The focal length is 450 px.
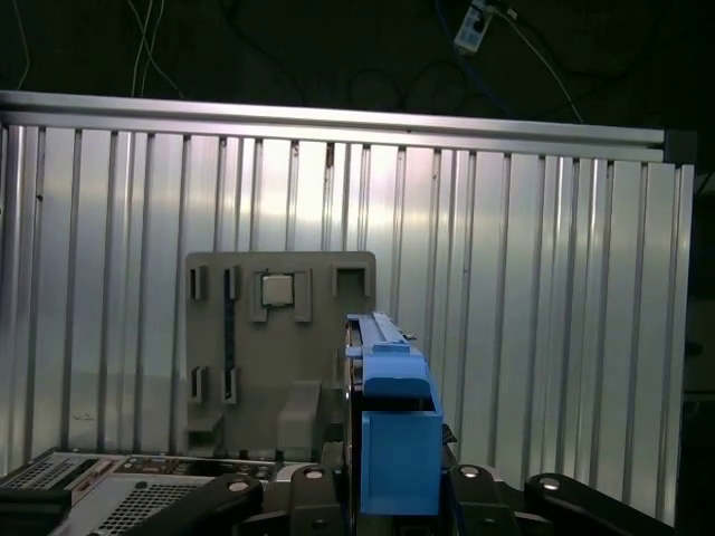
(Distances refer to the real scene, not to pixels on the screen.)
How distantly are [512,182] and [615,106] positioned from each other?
1144 mm

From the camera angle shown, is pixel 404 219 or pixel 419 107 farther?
pixel 419 107

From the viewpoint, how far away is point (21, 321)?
1.595 feet

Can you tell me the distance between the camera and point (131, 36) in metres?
1.31

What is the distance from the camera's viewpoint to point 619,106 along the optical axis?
1.36 m

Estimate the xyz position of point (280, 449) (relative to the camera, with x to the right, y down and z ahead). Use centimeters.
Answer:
(-8.2, 19.6, 49.0)

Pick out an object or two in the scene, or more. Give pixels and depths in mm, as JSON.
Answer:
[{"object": "fixture", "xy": [280, 336], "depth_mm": 486}, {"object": "disk", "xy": [391, 429], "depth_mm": 111}]

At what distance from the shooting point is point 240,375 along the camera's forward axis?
0.49 m

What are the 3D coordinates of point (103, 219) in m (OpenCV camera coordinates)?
(-0.280, -0.060, 0.489)

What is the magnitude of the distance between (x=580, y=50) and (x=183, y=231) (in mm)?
1395

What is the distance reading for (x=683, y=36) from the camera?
4.504 ft

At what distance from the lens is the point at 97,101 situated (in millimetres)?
485

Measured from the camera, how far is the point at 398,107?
1.33 m

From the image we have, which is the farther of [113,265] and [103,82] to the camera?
[103,82]

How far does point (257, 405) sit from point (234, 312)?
4.19 inches

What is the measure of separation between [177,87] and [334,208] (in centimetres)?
106.9

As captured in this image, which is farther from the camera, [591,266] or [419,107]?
[419,107]

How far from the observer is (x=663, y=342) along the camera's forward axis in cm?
50.6
